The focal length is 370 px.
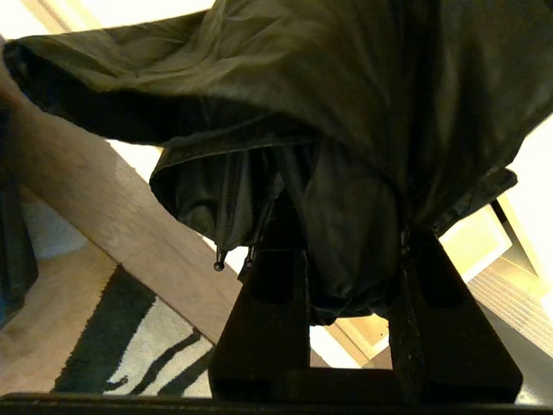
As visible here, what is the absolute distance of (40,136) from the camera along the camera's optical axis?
24.34 inches

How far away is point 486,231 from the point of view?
1.152 ft

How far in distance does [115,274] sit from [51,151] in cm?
23.0

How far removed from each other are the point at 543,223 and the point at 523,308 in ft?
0.45

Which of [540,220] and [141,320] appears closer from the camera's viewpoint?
[540,220]

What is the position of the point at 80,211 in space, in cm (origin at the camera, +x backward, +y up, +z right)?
(-65.5, -0.7, -32.9)

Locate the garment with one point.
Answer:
[343, 114]

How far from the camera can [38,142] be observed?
2.032 feet

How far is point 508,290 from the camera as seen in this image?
385mm

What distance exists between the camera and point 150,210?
0.68 metres

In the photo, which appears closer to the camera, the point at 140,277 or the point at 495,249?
the point at 495,249

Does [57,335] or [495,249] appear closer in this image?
[495,249]

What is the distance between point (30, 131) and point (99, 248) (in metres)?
0.21

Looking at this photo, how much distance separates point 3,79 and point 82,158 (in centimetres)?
15.4

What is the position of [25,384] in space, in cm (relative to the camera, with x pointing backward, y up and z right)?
(-70.9, -32.3, -45.6)

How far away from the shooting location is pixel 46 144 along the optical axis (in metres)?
0.62

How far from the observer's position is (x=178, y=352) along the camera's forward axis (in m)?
0.74

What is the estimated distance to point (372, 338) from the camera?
402mm
